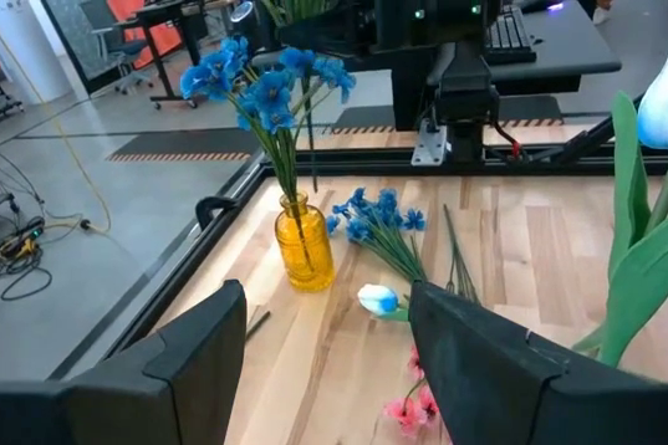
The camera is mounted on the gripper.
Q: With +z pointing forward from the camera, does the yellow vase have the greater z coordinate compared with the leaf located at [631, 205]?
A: yes
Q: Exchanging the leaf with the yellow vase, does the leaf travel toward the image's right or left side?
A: left
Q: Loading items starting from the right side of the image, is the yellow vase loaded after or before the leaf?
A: after
